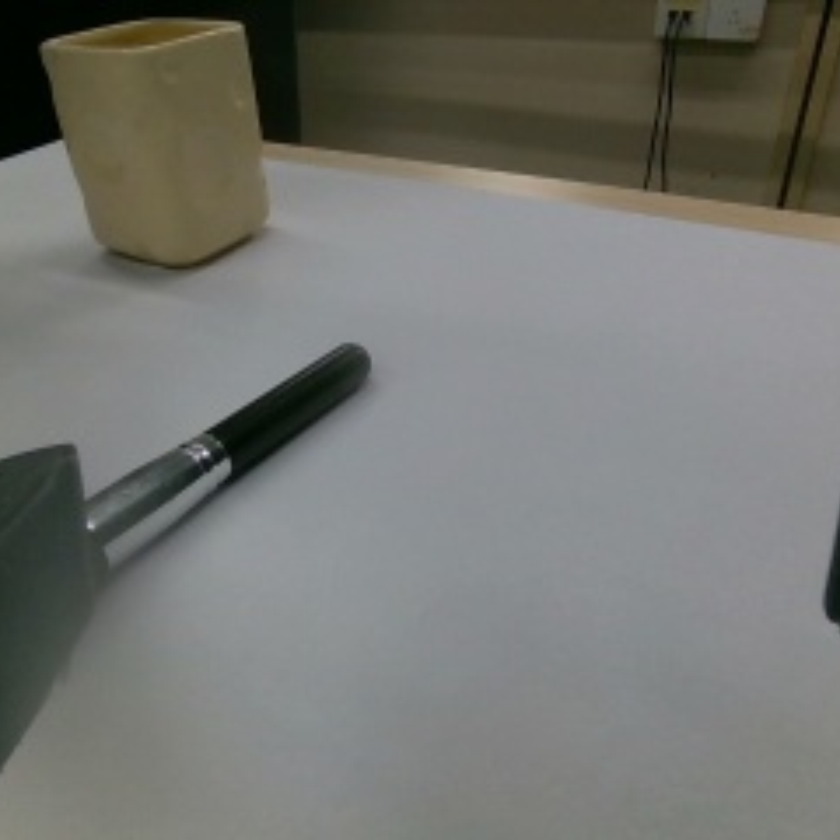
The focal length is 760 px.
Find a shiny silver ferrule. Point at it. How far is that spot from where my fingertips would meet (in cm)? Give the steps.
Where the fingertips would meet: at (447, 463), depth ≈ 11.2 cm
Shiny silver ferrule: at (148, 498), depth ≈ 22.7 cm
Ahead = object depth - fingertip depth = 22.7 - 11.2 = 11.5 cm
Right of the fingertips ≈ -8.0 cm
Down from the fingertips ≈ 1.7 cm
Total distance = sqrt(ahead^2 + right^2 + down^2) = sqrt(11.5^2 + (-8.0)^2 + 1.7^2) = 14.1 cm
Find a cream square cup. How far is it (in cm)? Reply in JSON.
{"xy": [148, 78], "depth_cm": 34.3}
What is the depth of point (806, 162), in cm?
132.7
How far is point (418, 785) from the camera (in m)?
0.165
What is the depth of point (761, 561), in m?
0.212
